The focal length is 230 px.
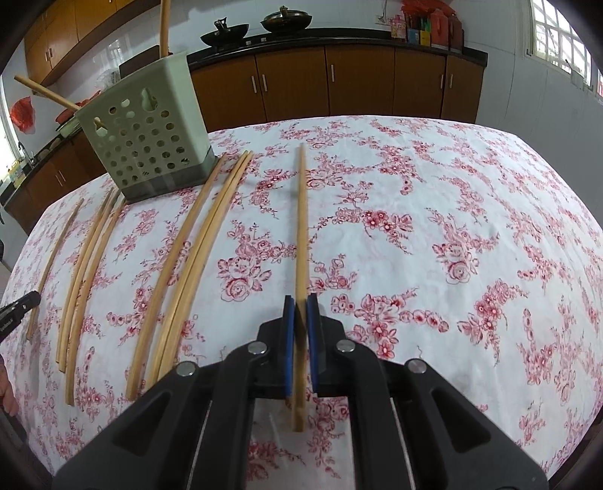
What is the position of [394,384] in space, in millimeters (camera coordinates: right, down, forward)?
(30, 45, 61)

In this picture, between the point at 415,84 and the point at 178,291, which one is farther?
the point at 415,84

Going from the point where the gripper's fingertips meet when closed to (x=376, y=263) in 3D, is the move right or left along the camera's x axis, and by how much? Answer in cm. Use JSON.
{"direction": "right", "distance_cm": 4.8}

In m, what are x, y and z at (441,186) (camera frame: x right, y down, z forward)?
(0.138, -0.059, 0.193)

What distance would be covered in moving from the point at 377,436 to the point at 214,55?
5.018ft

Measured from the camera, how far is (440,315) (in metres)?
0.12

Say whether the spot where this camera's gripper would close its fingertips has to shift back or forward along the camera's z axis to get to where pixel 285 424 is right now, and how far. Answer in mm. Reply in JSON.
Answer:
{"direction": "back", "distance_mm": 40}

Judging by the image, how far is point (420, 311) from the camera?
0.12 meters

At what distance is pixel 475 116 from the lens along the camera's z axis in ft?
3.82

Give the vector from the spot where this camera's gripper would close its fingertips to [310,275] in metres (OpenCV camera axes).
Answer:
(0.005, -0.018, 0.015)

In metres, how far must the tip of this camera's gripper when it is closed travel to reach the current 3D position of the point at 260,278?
0.04

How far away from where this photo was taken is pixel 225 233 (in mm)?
177

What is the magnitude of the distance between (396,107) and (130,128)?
59.01 inches

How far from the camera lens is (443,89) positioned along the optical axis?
41.20 inches

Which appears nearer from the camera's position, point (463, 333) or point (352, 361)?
point (352, 361)

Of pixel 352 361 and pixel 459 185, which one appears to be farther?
pixel 459 185

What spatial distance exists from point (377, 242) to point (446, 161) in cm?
16.7

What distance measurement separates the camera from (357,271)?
0.469 feet

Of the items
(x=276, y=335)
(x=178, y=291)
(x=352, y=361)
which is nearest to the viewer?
(x=352, y=361)

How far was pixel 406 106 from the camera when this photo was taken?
1.18m

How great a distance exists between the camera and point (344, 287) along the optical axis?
0.449 ft

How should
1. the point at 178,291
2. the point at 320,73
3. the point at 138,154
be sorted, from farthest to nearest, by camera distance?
the point at 320,73
the point at 138,154
the point at 178,291

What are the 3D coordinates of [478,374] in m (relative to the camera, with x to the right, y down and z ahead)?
(0.100, 0.073, 0.086)

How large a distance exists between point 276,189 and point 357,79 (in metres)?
1.29

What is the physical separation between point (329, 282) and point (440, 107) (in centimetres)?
168.4

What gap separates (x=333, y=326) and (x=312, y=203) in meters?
0.12

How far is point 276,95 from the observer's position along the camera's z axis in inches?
43.84
